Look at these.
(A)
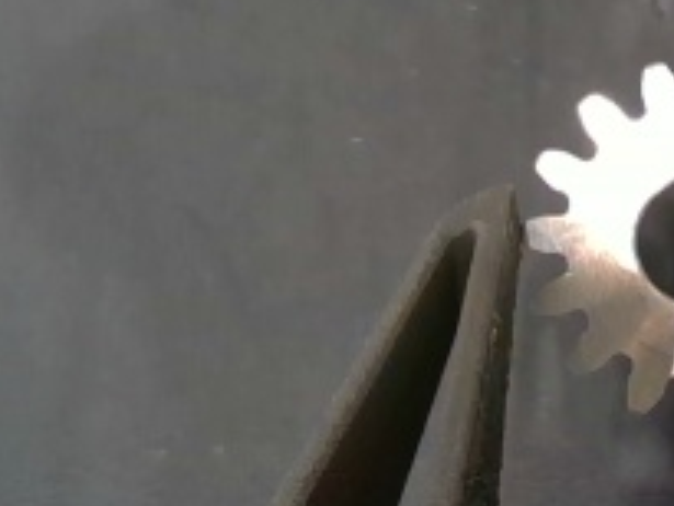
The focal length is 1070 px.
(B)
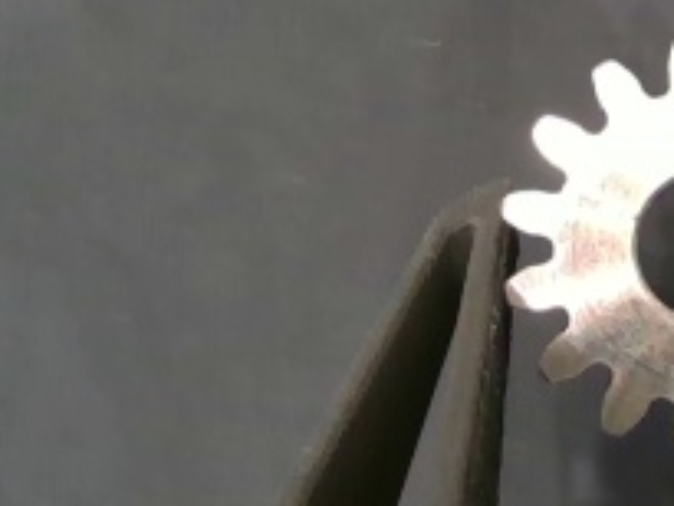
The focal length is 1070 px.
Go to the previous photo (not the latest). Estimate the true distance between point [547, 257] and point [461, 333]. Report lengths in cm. 6.6 cm
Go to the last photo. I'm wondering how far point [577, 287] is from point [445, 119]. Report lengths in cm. 5.6 cm
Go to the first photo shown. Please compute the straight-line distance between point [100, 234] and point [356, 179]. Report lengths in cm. 4.3 cm
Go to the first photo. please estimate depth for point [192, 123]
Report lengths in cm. 18.2 cm
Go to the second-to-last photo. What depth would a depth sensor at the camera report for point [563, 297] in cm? 12.0 cm
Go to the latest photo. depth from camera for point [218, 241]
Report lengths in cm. 16.3 cm
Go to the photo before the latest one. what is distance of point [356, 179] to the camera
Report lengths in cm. 17.3 cm
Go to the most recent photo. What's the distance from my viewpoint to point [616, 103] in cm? 10.4 cm
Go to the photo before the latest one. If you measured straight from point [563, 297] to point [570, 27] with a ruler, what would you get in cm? 6.0 cm
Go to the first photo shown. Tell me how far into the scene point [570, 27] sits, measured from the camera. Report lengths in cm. 16.3 cm
